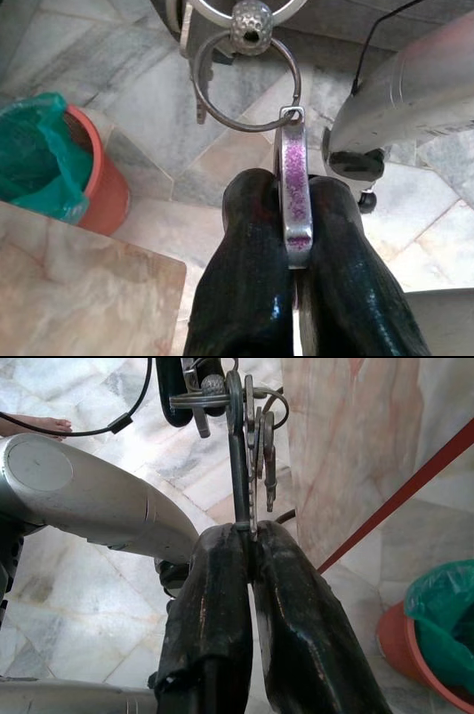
- The point at column 11, row 118 from the glittery purple tag at pixel column 293, row 190, distance in cm? A rough figure will do. Digits only.
= 80
- Which is at a greater distance from the camera, the glittery purple tag at pixel column 293, row 190 or the point at column 409, row 122?
= point at column 409, row 122
- nearer the camera? the point at column 199, row 293 or the point at column 419, row 279
= point at column 199, row 293
- Depth difference? the point at column 133, row 24 vs. the point at column 129, row 250. I need it in cm. A rough figure will do. Digits only.
= 68
